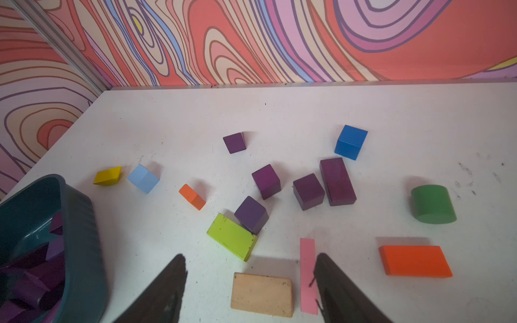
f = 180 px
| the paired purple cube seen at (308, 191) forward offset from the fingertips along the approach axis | 12.4 centimetres |
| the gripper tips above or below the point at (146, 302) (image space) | above |
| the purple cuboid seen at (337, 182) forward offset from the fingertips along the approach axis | 13.9 centimetres |
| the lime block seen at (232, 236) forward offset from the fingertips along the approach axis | 10.4 centimetres |
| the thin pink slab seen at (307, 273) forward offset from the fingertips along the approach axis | 5.4 centimetres |
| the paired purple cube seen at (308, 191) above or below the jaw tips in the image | above |
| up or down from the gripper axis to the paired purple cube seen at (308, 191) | down |
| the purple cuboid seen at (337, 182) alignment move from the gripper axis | 11.3 centimetres to the right, 4.1 centimetres down |
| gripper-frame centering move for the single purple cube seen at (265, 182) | 2.0 centimetres to the right, 4.6 centimetres down |
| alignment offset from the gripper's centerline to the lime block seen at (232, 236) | 2.4 centimetres to the left, 9.5 centimetres down |
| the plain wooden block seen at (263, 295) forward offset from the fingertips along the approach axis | 4.2 centimetres |
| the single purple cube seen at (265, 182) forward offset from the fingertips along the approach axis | 14.6 centimetres |
